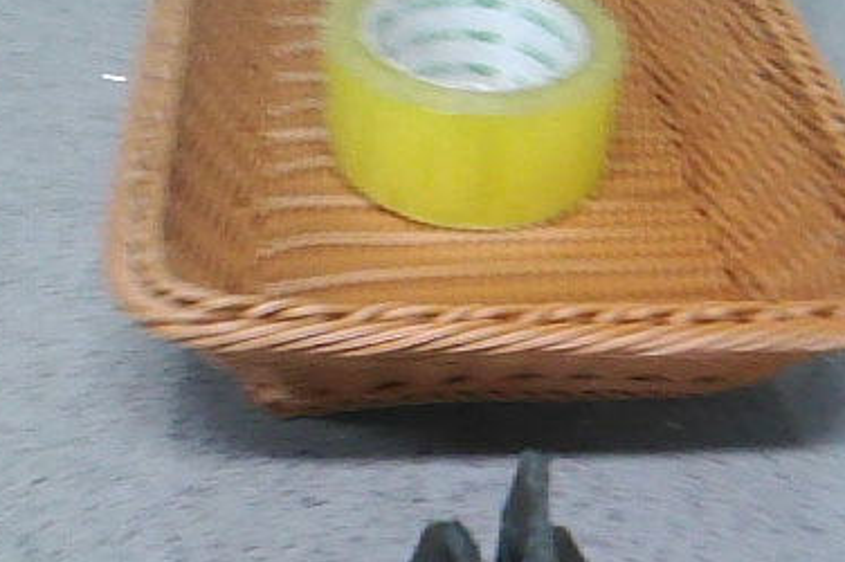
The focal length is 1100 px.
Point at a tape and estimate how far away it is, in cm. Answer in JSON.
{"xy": [423, 120], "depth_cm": 37.1}
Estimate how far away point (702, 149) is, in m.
0.442
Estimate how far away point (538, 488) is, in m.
0.124
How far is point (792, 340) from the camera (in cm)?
30.5
